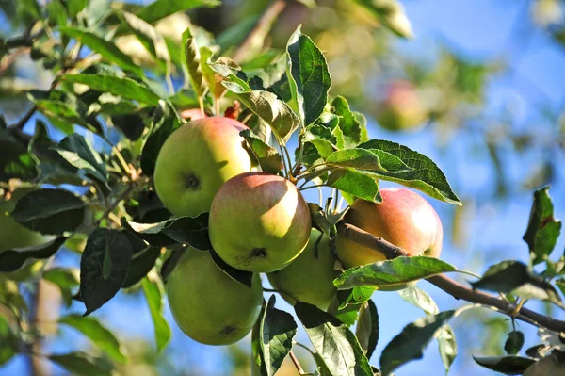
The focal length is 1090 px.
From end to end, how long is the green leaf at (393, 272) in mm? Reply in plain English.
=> I'd say 75 millimetres.
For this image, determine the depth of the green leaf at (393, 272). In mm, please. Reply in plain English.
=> It's 676 millimetres away.
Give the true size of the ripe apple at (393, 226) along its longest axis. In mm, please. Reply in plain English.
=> Around 74 millimetres, longest side.
